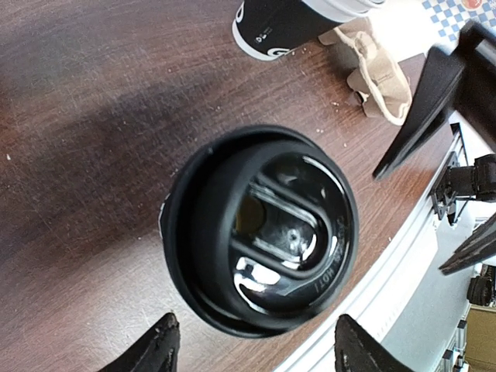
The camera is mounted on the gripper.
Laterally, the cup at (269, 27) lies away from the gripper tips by 9 mm right.
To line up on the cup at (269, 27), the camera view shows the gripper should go up.
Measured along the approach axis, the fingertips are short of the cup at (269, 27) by 156 mm.
